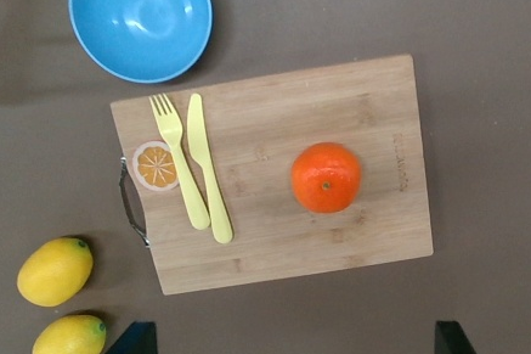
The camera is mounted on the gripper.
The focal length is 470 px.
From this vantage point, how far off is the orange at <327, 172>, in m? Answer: Its depth is about 0.473 m.
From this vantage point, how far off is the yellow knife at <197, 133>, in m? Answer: Its depth is about 0.512 m.
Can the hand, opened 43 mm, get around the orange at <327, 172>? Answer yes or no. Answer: no
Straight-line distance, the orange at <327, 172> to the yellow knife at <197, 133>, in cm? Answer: It comes to 15.2 cm.
